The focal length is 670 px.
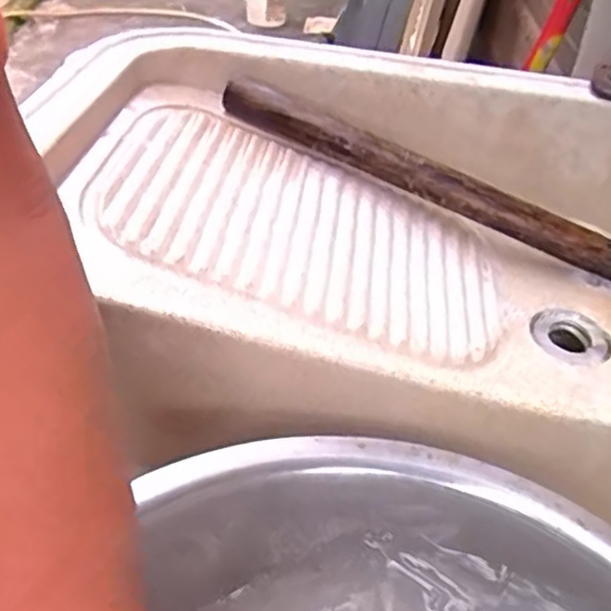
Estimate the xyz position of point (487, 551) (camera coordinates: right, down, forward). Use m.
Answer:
(0.105, 0.142, 0.384)

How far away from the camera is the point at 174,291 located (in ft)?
1.422

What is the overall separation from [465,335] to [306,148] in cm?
23.3

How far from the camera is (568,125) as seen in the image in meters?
0.616

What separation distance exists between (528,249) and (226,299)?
0.297 metres

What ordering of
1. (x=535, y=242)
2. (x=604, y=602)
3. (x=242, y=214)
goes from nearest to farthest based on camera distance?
(x=604, y=602) → (x=242, y=214) → (x=535, y=242)

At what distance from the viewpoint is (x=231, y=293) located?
17.85 inches

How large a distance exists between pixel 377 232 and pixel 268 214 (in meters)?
0.097

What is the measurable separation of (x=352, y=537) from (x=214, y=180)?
295 millimetres

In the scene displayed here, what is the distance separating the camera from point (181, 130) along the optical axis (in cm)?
57.0

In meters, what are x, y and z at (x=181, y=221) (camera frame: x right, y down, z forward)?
(-0.088, -0.060, 0.481)

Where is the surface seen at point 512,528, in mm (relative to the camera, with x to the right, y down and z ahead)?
(118, 127, 378)

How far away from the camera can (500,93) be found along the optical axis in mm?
607

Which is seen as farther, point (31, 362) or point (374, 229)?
point (374, 229)

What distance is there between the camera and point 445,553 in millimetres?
391

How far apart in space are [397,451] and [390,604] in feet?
0.275

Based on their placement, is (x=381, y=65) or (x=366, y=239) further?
(x=381, y=65)

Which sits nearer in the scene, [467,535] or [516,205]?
[467,535]

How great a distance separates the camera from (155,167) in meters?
0.525

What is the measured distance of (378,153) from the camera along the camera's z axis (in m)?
0.591

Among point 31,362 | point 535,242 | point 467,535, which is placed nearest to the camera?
point 31,362

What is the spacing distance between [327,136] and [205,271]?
0.208 meters

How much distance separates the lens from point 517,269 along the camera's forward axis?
59.2 cm
